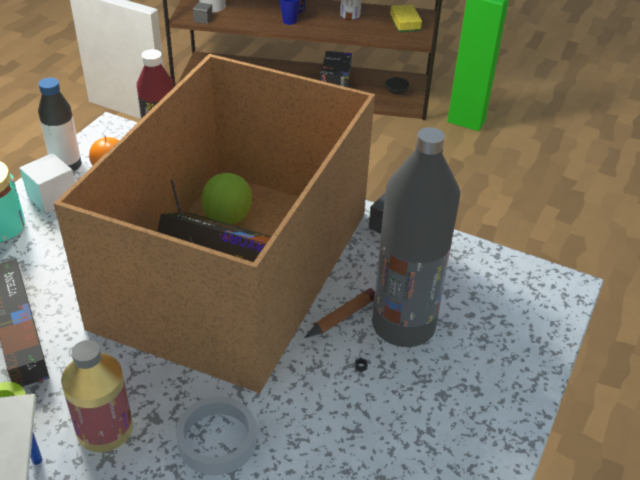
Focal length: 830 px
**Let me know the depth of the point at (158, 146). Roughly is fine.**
1144 millimetres.

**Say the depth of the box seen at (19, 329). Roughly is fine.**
1055 millimetres.

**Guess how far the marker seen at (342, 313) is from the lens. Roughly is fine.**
1121 millimetres.

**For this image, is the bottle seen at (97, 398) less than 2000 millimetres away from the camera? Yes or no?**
Yes.

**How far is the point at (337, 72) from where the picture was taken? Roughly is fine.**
2802 millimetres.

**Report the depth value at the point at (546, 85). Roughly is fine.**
2928 millimetres.

